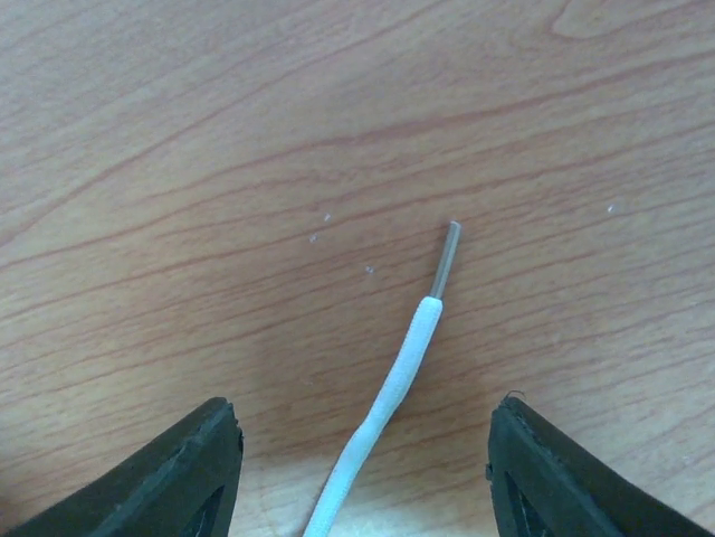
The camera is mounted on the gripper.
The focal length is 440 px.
Quick one: depth of the surface at (596, 411) in centimeters? Answer: about 10.1 cm
Find the difference in distance from the camera, the surface at (326, 64) versus the surface at (202, 424). Use centimeters. Answer: about 3.6 cm
distance from camera to the surface at (486, 180) in centimeters? Answer: about 10.6 cm
Taking depth into account, what's the distance between the surface at (565, 29) and the surface at (202, 424) in centimeters? Answer: about 11.9 cm
Tell me how far it is between the surface at (486, 180) and the surface at (326, 64). Use centimeters. Answer: about 5.0 cm
Is the separation between the surface at (244, 199) and the camera under 5 cm? Answer yes or no. Answer: no
